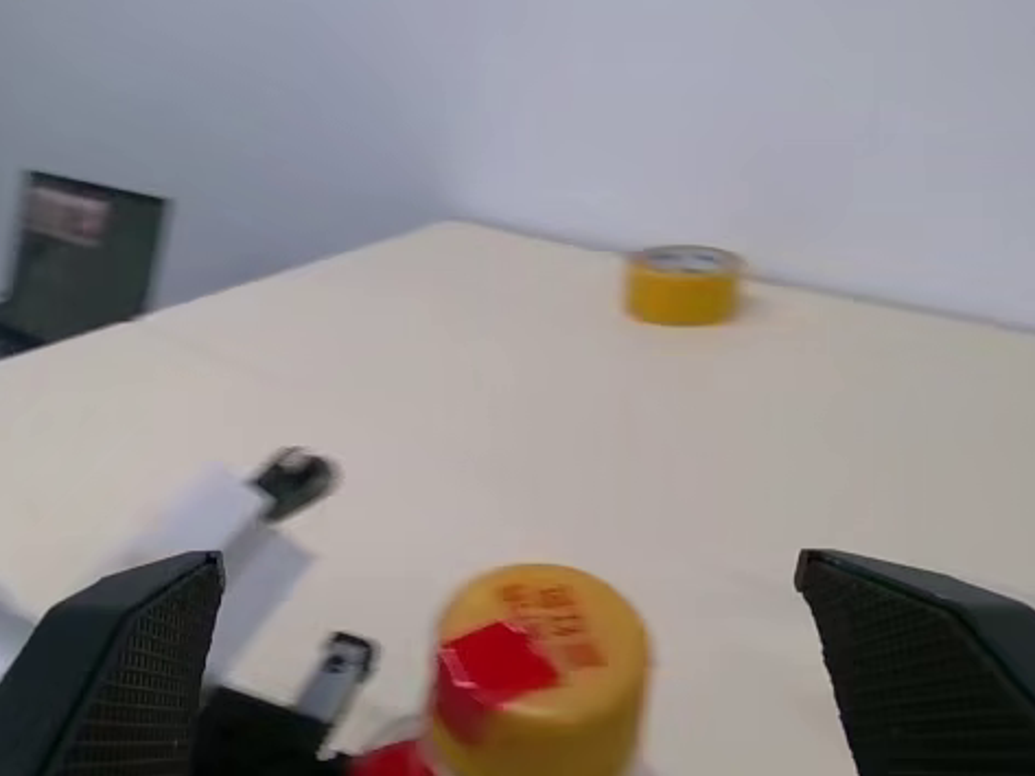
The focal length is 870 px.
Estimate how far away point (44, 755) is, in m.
0.061
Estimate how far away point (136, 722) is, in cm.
7.6
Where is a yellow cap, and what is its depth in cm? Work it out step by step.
Pixel: (543, 648)
Edge pixels: (439, 675), (643, 701)
Span in the image = sqrt((643 - 439)^2 + (701 - 675)^2) = 206 px
Real span: about 2.7 cm
Distance = focal length * real span / span in the image = 870 * 2.7 / 206 = 11.4 cm
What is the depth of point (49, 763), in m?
0.061
